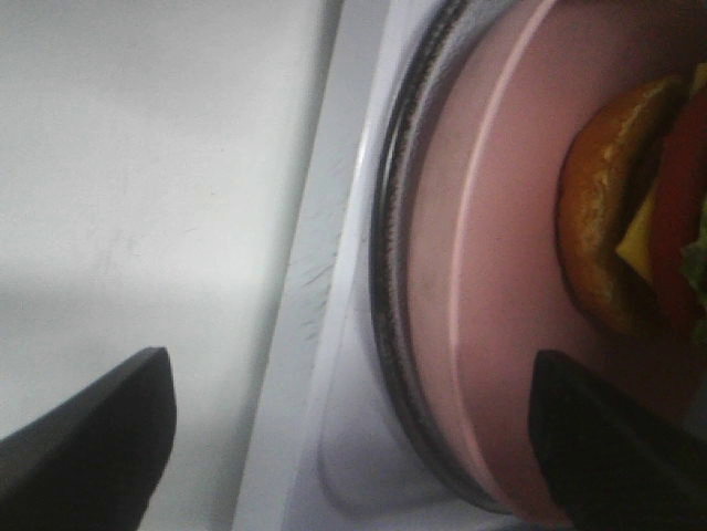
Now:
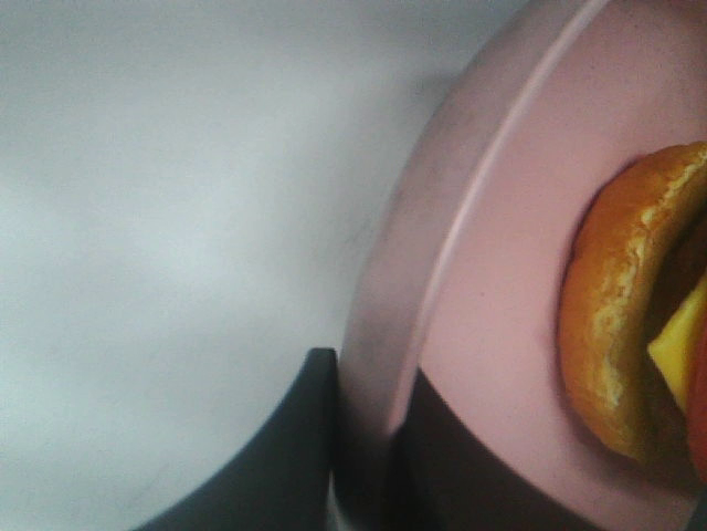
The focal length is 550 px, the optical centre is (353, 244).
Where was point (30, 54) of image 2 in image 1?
out of view
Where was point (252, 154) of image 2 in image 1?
out of view
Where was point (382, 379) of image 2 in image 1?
moved
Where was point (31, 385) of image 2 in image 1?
out of view
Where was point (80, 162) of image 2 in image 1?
out of view
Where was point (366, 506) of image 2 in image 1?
moved
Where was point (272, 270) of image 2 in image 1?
[12, 346]
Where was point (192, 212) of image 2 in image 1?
out of view
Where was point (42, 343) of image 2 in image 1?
out of view
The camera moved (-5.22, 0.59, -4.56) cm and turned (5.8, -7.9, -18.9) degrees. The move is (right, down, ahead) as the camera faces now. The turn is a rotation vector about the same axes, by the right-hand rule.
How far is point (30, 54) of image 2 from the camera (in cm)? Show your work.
In image 1: out of view, so can't triangulate
Estimated depth ≈ 17.1 cm
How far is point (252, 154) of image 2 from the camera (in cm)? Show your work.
In image 1: out of view, so can't triangulate
Estimated depth ≈ 20.8 cm
